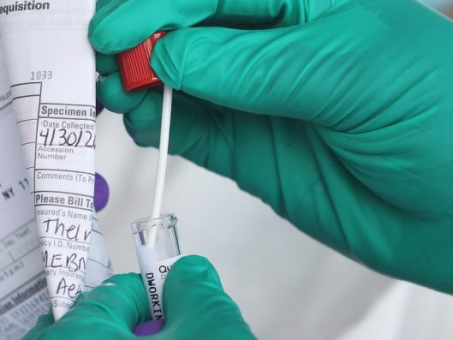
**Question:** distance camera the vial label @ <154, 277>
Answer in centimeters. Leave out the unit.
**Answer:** 35.9

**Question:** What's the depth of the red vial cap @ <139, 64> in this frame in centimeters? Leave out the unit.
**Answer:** 36.6

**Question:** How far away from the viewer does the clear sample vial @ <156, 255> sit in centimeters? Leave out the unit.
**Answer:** 36.0

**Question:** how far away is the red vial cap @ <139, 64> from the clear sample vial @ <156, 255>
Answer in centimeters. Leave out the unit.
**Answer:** 6.5

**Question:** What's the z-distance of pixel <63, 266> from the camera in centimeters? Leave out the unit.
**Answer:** 35.7

